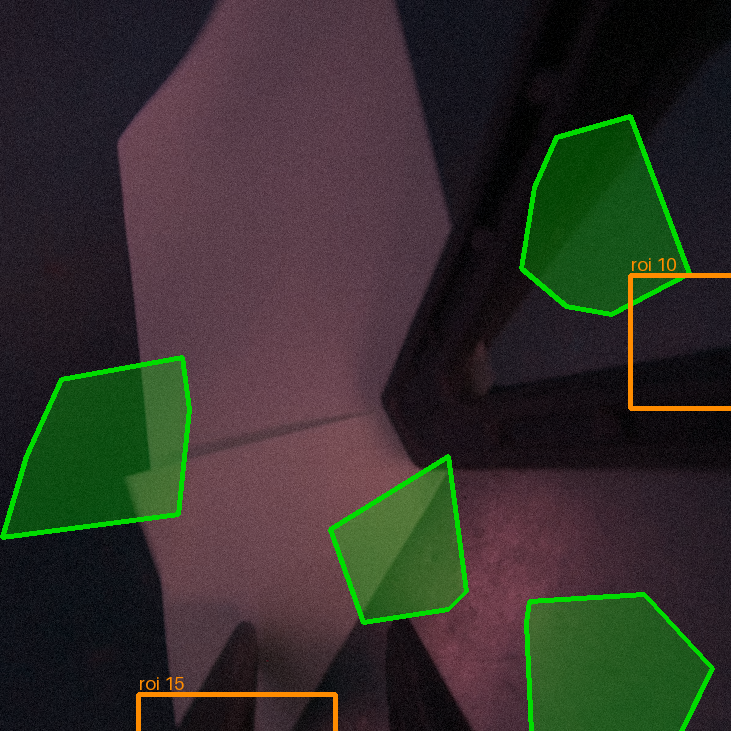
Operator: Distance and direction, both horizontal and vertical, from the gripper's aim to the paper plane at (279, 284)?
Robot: 11 mm to the left and 57 mm up, then it's aligned.
